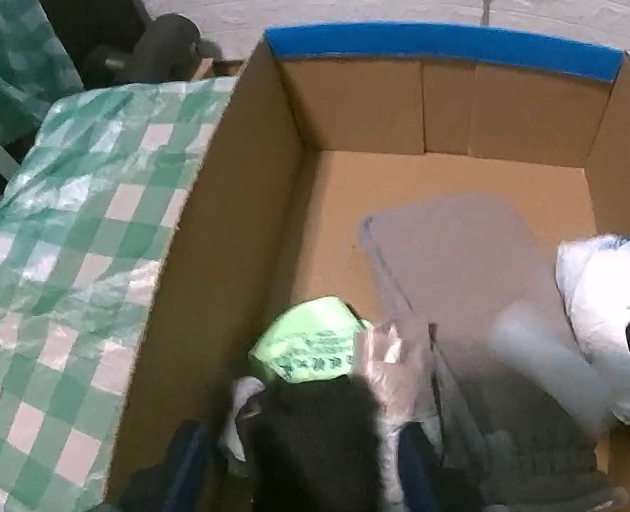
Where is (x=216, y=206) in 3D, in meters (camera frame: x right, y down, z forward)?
(-0.046, -0.024, 0.203)

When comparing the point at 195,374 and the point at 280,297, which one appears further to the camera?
the point at 280,297

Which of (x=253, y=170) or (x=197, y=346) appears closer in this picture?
(x=197, y=346)

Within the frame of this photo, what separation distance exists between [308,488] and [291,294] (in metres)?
0.141

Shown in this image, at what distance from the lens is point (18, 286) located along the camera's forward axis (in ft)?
1.034

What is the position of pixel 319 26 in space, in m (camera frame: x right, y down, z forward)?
(0.004, -0.138, 0.236)

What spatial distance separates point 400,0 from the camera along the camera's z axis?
28.89 inches

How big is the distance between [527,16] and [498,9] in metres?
0.058

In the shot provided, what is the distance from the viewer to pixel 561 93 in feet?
0.754

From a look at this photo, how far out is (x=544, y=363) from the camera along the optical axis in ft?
0.554

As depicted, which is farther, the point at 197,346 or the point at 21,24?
the point at 21,24

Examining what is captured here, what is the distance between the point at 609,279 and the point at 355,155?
0.672 feet

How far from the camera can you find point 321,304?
243 mm

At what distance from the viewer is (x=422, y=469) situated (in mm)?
86

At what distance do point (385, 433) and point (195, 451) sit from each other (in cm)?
9.1

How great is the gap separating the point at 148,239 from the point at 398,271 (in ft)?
0.644

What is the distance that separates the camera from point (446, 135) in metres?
0.290

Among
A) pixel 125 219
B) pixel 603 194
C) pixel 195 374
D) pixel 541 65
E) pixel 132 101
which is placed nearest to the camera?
pixel 195 374

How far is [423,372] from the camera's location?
17.8cm

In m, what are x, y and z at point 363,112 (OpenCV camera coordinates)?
(0.034, -0.099, 0.289)

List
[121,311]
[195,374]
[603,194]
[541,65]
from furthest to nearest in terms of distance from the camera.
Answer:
[121,311] → [603,194] → [541,65] → [195,374]

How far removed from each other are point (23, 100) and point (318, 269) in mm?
415

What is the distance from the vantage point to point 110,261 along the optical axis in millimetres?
320
